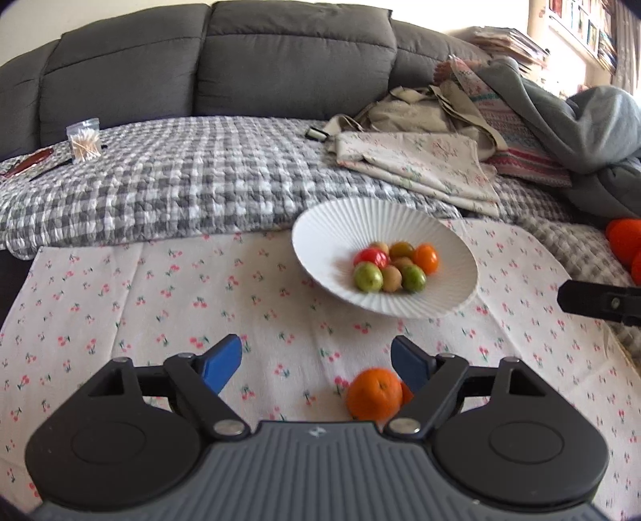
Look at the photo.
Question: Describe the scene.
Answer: A gripper is in front of a sofa with dark cushions and a checked cover. A floral cloth is spread out with a white dish of small colourful fruit or tomatoes on it, and an orange item lies near the gripper. Folded fabrics and a bag are piled on the sofa, with books on a shelf behind.

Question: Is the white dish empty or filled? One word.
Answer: Filled

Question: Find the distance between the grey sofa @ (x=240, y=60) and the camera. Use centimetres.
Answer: 67.5 centimeters

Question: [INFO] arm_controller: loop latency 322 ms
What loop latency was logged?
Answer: 322 ms

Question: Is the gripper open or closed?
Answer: The gripper is open.

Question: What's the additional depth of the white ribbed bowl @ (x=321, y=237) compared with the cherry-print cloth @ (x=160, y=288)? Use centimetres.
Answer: 5.5 centimeters

